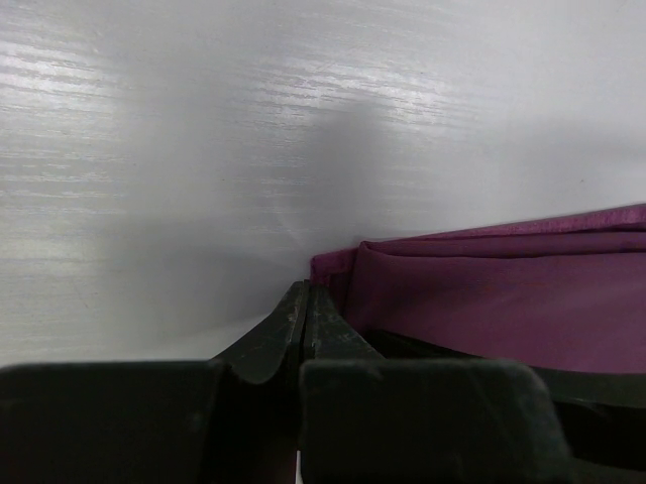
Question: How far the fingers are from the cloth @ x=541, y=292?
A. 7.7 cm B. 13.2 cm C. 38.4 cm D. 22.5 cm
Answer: B

